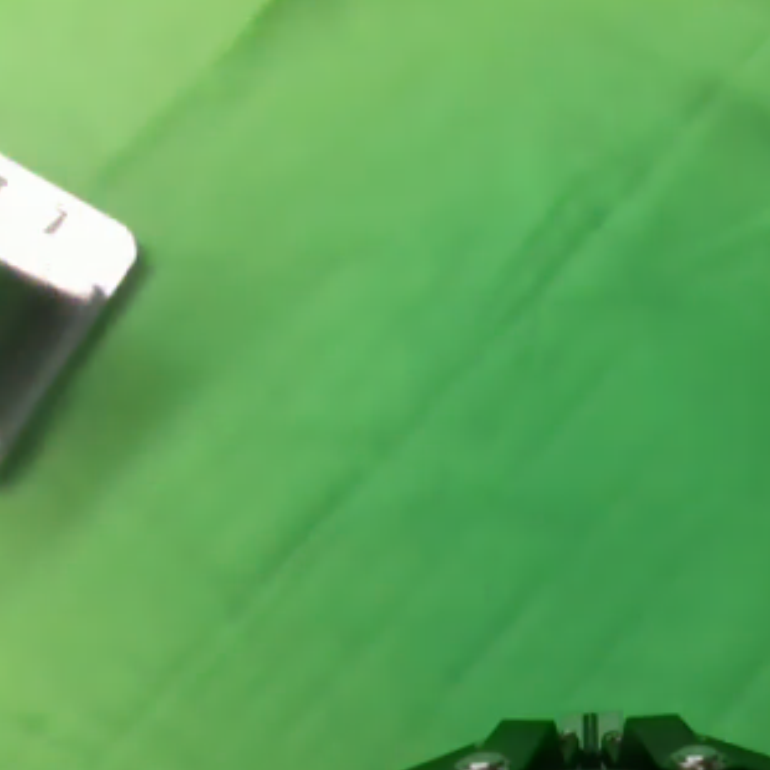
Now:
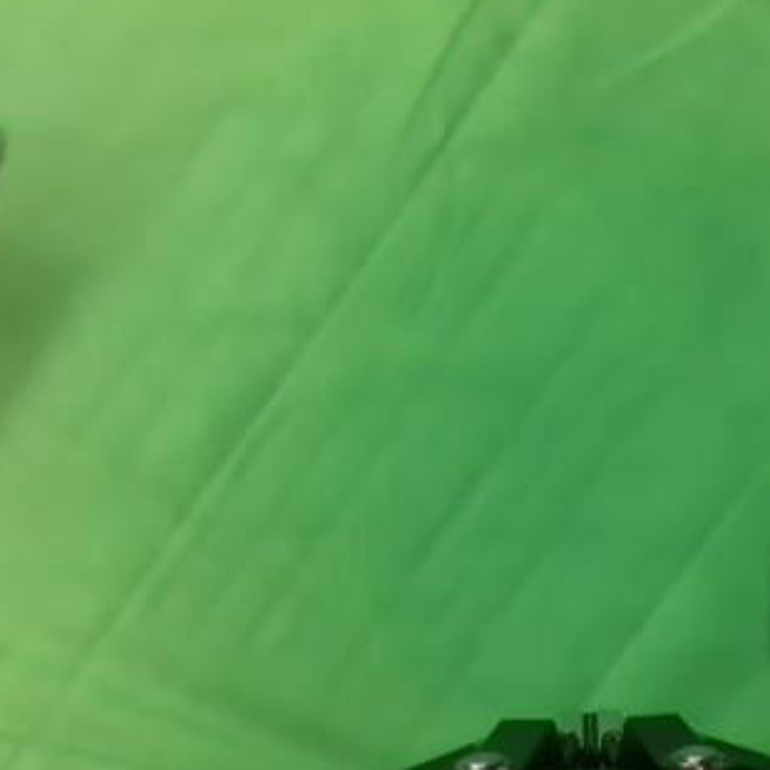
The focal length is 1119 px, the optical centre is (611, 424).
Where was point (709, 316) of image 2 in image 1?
[759, 474]
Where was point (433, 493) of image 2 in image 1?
[477, 618]
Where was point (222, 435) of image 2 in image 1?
[288, 539]
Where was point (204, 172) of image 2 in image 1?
[317, 302]
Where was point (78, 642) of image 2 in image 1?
[114, 729]
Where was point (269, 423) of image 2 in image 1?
[334, 532]
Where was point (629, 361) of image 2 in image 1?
[679, 509]
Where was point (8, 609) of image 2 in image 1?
[57, 687]
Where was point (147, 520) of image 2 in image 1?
[204, 614]
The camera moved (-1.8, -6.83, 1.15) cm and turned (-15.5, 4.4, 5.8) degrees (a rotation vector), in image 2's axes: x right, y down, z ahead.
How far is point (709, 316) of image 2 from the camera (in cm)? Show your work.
Same point in image 1: (759, 474)
Lens distortion: small
Without the rotation = (759, 474) rotated by (15.5, -4.4, -5.8) degrees = (663, 157)
Shift in y = 157 - 316 = -159 px
Pixels from centre = 157 - 424 = -267 px
Depth = (focal length * move down - pixels from centre * move ahead) / shift = (1119 * (-6.83) - (-267) * 1.15) / (-159) = (-7642.77 - (-307.05)) / (-159) = -7335.72 / (-159) = 46.1 cm
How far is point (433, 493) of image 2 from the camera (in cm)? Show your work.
Same point in image 1: (477, 618)
Lens distortion: small
Without the rotation = (477, 618) rotated by (15.5, -4.4, -5.8) degrees = (396, 331)
Shift in y = 331 - 493 = -162 px
Pixels from centre = 331 - 424 = -93 px
Depth = (focal length * move down - pixels from centre * move ahead) / shift = (1119 * (-6.83) - (-93) * 1.15) / (-162) = (-7642.77 - (-106.95)) / (-162) = -7535.82 / (-162) = 46.5 cm
